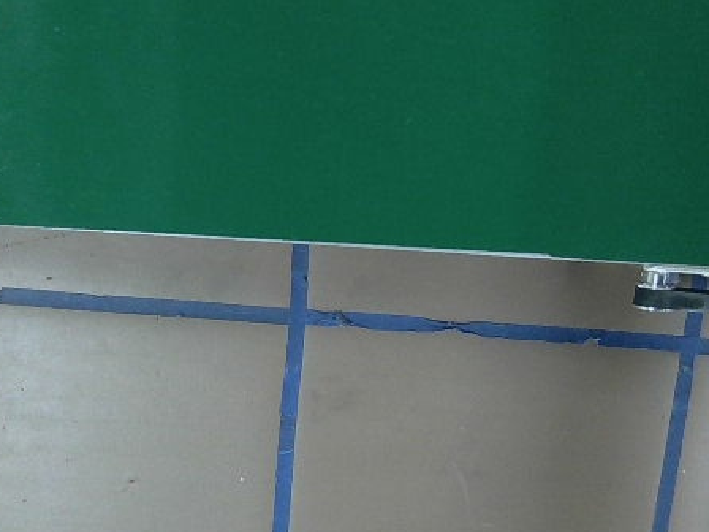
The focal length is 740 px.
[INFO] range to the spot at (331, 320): 44.1 centimetres.
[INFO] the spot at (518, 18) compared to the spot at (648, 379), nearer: The spot at (518, 18).
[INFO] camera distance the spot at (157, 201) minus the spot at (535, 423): -10.3 centimetres.
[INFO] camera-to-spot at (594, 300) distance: 45.1 centimetres.
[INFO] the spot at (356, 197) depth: 36.1 centimetres.
